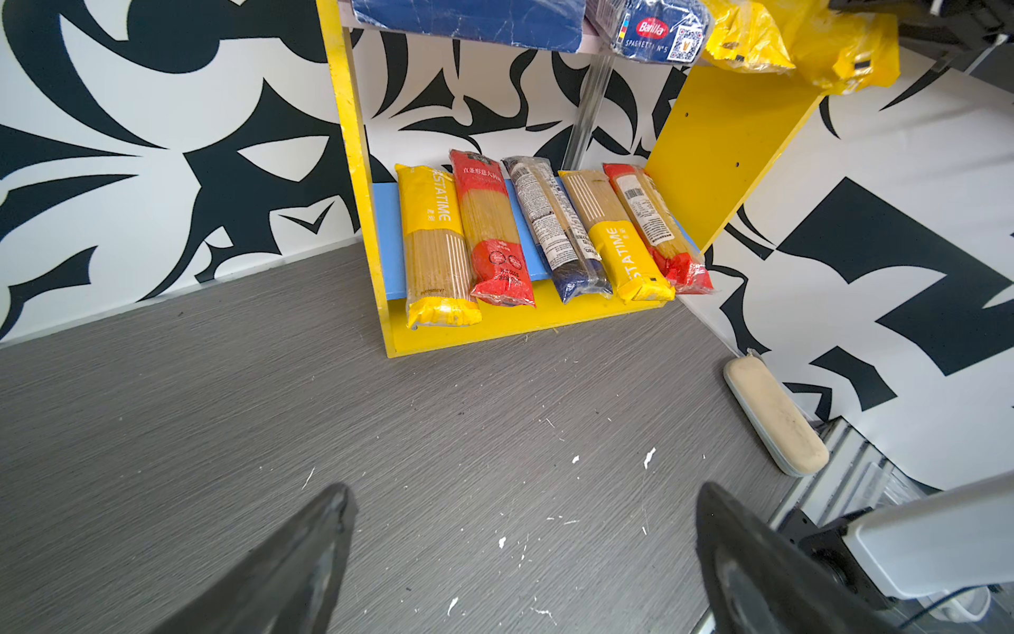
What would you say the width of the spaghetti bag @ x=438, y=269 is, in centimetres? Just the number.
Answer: 7.5
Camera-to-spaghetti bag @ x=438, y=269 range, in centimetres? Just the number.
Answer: 41.4
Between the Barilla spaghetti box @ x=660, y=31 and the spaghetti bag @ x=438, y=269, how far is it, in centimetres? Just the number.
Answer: 29.2
